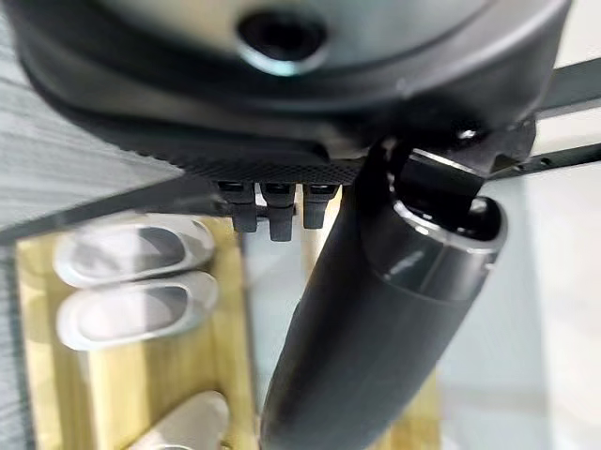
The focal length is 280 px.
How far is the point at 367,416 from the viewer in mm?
72

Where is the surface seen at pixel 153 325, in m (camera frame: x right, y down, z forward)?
(-0.252, 0.140, 0.446)

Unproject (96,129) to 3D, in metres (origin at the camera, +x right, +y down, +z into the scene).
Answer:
(-0.042, -0.021, 0.055)

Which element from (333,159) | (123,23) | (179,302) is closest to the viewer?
(123,23)

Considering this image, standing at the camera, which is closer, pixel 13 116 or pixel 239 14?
pixel 239 14

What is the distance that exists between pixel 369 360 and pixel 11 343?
2.225ft

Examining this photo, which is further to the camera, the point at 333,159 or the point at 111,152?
the point at 111,152

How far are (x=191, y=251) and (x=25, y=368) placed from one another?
0.359 meters

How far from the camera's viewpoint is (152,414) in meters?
0.460

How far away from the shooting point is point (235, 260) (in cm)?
55.8

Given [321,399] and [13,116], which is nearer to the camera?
[321,399]

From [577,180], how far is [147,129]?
46.6cm

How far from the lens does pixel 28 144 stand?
1.702 ft

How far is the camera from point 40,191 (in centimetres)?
53.0

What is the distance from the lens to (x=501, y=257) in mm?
416

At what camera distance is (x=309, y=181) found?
83 mm

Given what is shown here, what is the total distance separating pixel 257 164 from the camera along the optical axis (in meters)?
0.070

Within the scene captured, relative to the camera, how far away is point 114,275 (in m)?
0.407

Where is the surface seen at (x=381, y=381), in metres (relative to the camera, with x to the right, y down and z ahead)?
(0.015, 0.033, 0.066)

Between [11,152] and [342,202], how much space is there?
70.7 cm

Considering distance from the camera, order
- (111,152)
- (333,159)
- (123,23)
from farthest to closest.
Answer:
(111,152) → (333,159) → (123,23)

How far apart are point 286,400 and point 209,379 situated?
0.545 m

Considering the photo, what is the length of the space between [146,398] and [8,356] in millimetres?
249
